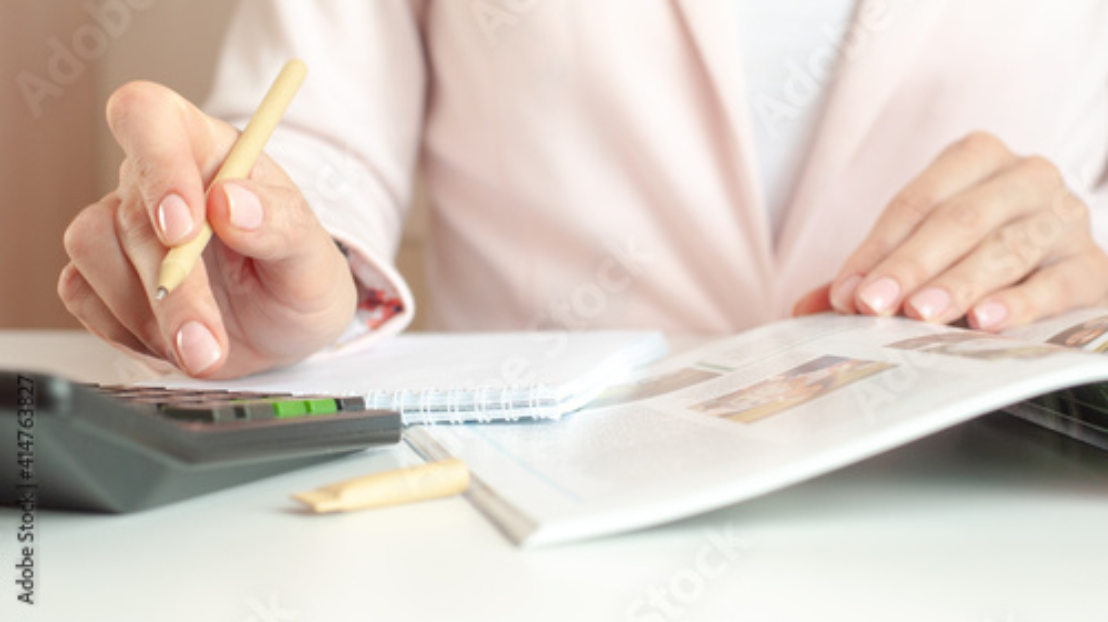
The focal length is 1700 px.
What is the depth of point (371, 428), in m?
0.513
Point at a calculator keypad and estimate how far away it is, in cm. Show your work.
Location: (231, 403)
Edges: (94, 386), (364, 408)
Size in pixels = √((364 − 94)² + (408 − 386)²) = 271 px
Real size ≈ 7.6 cm
Depth = focal length × real size / size in pixels = 1700 × 7.6 / 271 = 47.7 cm
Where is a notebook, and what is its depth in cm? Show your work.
Location: (466, 375)
Edges: (142, 384), (665, 348)
Size in pixels = √((665 − 142)² + (384 − 348)²) = 524 px
Real size ≈ 19.0 cm
Depth = focal length × real size / size in pixels = 1700 × 19.0 / 524 = 61.6 cm
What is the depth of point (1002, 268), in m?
0.712
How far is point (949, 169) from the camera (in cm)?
75.1
